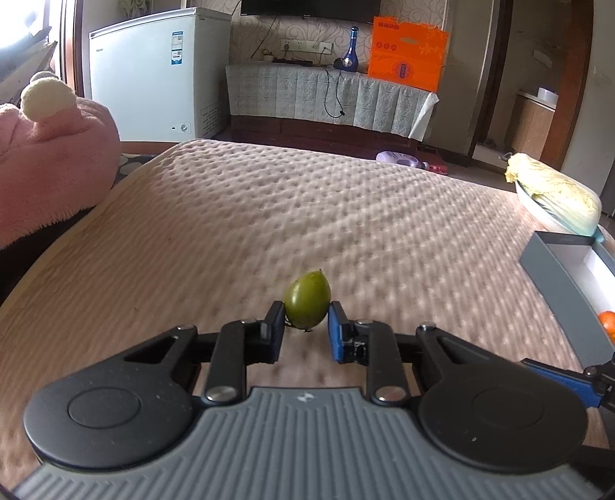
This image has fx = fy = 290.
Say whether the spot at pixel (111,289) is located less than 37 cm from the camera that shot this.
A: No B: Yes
B

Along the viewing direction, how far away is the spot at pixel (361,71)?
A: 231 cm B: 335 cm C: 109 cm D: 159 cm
D

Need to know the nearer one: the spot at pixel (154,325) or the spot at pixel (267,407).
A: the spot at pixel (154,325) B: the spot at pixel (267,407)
B

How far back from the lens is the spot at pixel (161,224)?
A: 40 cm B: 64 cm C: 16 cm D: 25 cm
D

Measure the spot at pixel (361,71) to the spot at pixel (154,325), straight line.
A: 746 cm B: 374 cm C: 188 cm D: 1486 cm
C

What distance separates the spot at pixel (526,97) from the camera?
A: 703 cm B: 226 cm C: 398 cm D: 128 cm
B

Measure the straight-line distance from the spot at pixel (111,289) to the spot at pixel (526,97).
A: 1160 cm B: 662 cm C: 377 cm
C

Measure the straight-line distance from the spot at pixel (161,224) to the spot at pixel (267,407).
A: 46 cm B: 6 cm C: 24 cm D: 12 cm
C

